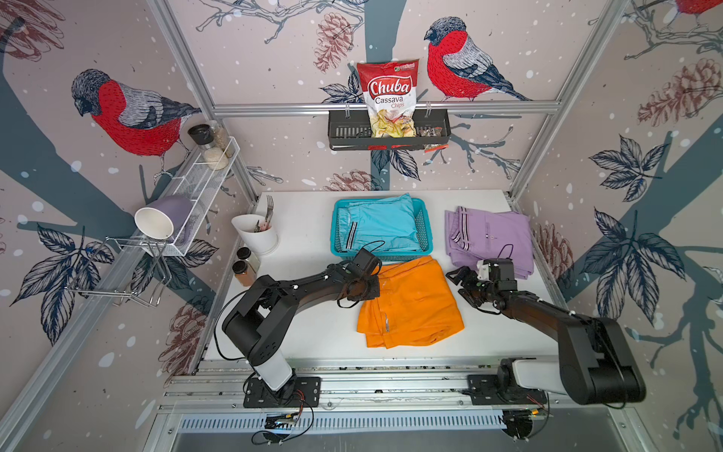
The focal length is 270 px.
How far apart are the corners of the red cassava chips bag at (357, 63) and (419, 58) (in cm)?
18.4
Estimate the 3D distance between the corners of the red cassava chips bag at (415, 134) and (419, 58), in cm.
21.5
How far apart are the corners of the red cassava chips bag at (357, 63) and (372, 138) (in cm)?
21.8
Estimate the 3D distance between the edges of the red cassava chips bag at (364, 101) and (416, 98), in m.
0.161
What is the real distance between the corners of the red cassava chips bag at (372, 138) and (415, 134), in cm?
14.2
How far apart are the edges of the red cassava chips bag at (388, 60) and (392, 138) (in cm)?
22.1
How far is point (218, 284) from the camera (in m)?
1.010
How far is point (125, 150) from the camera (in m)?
0.657
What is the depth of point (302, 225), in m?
1.144
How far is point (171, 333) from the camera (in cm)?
78.2
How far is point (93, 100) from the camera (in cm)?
58.1
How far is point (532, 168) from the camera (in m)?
1.139
